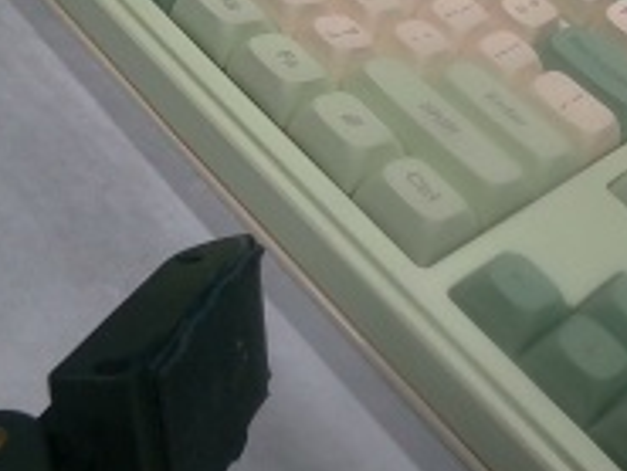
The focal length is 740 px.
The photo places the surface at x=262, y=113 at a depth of 17.6 cm.
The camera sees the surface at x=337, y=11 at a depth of 19.7 cm.
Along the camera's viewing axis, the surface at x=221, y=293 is 8.8 cm out.
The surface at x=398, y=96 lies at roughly 17.2 cm from the camera.
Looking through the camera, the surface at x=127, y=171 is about 18.3 cm away.
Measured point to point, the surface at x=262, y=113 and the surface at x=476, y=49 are 6.1 cm apart.
